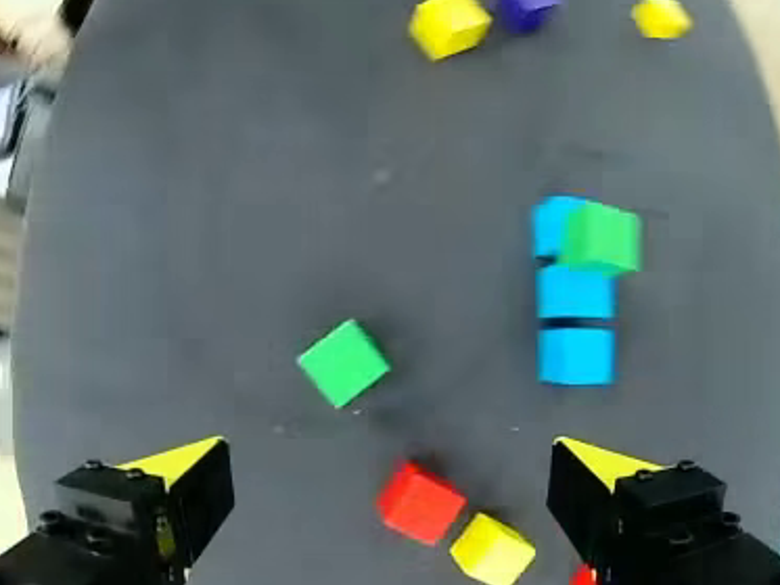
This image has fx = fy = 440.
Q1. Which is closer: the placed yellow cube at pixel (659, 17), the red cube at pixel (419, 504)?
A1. The red cube

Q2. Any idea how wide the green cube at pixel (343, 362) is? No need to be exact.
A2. 3 centimeters

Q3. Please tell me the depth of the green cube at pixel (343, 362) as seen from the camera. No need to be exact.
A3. 20 centimeters

